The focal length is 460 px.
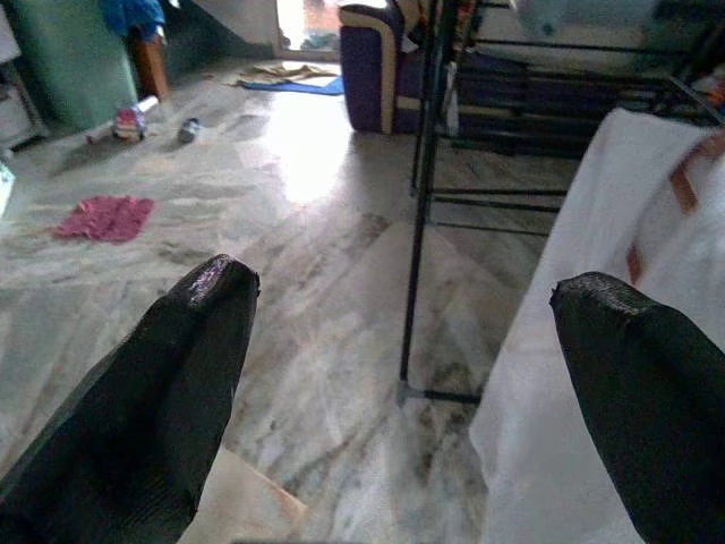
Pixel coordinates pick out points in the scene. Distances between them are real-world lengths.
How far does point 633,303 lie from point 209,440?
2.95 inches

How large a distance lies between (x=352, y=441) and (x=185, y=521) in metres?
0.902

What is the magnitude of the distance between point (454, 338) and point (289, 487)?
1.654 feet

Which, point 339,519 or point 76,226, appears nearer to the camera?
point 339,519

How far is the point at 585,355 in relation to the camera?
0.287ft

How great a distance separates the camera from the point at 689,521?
0.065m

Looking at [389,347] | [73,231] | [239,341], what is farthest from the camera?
[73,231]

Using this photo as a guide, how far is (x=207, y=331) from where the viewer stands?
7.3cm

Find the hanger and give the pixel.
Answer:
(681, 187)

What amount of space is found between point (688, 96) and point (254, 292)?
118.2cm

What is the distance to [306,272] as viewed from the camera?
1.298m

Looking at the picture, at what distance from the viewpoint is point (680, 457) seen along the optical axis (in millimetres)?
64

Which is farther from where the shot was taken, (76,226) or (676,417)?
(76,226)

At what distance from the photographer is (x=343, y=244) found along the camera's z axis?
1.392 m

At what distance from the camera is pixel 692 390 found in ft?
0.204

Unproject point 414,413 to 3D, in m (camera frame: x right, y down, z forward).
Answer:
(0.108, 0.305, 0.968)

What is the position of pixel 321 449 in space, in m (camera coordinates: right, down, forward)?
(-0.082, 0.358, 0.907)

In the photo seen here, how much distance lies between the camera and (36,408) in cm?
96.5
